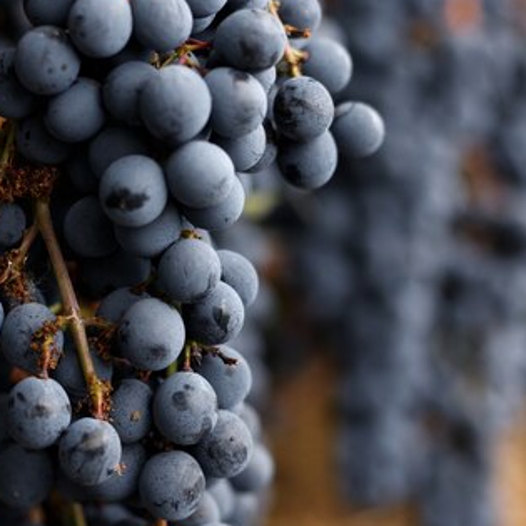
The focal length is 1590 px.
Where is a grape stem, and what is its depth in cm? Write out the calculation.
Position in the image: (70, 306)
Endpoints: (40, 199), (102, 416)
Size in pixels = √((102 - 40)² + (416 - 199)²) = 226 px
Physical size ≈ 4.5 cm
Depth = focal length × physical size / size in pixels = 1590 × 4.5 / 226 = 31.7 cm
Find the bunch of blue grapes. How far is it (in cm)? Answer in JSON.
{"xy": [137, 334], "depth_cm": 31.3}
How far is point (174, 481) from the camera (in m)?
0.323
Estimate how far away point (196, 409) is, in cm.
31.8
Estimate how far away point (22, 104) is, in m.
0.313
